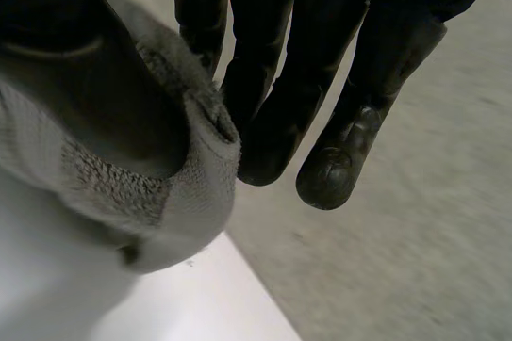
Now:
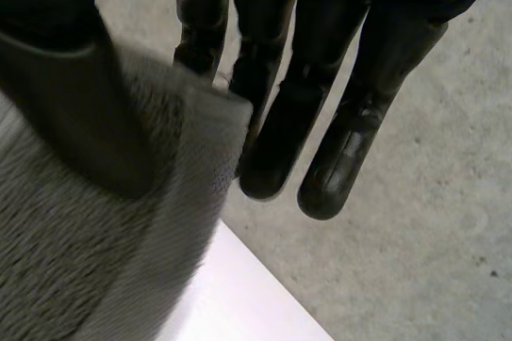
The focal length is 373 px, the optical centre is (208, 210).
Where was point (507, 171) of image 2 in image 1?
[450, 245]
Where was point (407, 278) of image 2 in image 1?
[369, 313]
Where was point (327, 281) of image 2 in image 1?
[309, 305]
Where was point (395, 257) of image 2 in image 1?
[361, 296]
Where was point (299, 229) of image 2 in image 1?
[292, 263]
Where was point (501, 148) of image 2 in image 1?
[446, 227]
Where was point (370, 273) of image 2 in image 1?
[341, 305]
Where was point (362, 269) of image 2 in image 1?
[335, 301]
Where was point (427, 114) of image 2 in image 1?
[394, 194]
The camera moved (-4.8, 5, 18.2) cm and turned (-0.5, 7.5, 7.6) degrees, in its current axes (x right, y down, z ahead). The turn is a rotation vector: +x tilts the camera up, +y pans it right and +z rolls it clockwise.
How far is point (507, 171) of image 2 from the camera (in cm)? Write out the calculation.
Same point in image 1: (450, 245)
Lens distortion: small
Corrected for the turn = (450, 245) rotated by (0.5, -7.5, -7.6) degrees = (388, 212)
Shift in x = 388 - 507 = -119 px
Pixels from centre = 388 - 208 = 180 px
Depth = (focal length · move right - pixels from centre · move ahead) / shift = (373 · (-4.8) - 180 · 18.2) / (-119) = (-1790.4 - 3276) / (-119) = -5066.4 / (-119) = 42.6 cm
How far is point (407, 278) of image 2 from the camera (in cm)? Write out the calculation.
Same point in image 1: (369, 313)
Lens distortion: small
Corrected for the turn = (369, 313) rotated by (0.5, -7.5, -7.6) degrees = (325, 287)
Shift in x = 325 - 407 = -82 px
Pixels from centre = 325 - 208 = 117 px
Depth = (focal length · move right - pixels from centre · move ahead) / shift = (373 · (-4.8) - 117 · 18.2) / (-82) = (-1790.4 - 2129.4) / (-82) = -3919.8 / (-82) = 47.8 cm
